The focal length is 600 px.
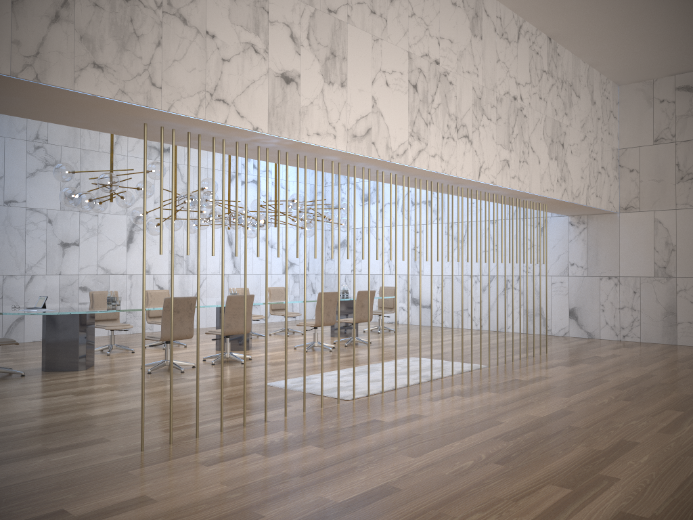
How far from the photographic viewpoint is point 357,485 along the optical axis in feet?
12.3

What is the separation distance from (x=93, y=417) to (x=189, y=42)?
3.41m

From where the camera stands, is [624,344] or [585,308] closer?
[624,344]

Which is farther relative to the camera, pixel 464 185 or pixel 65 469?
pixel 464 185

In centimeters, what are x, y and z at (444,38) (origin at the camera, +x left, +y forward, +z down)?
(-117, 712, -262)

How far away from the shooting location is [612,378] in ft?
24.8

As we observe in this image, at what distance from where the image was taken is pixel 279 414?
562 cm

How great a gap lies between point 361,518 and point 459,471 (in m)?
1.03

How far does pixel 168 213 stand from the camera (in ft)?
43.9

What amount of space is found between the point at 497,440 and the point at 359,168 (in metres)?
3.35

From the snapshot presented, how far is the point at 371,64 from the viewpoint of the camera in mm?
6091

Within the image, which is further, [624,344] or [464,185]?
[624,344]

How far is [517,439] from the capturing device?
15.8ft

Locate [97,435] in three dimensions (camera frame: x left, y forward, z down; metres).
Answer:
(2.03, 4.90, 1.43)

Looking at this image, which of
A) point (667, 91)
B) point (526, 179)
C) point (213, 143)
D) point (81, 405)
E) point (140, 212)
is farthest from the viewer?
point (667, 91)

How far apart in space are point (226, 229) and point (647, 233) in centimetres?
918

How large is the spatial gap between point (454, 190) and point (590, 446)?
15.3ft

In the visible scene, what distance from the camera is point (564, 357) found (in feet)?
31.0

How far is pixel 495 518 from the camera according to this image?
3.28m

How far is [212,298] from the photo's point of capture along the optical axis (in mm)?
10781

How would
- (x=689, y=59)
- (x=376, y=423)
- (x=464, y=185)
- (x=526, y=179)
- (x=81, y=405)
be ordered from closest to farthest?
(x=376, y=423), (x=81, y=405), (x=464, y=185), (x=526, y=179), (x=689, y=59)

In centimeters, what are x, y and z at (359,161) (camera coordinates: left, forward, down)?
(-13, 633, -104)

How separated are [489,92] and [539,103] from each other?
61.1 inches
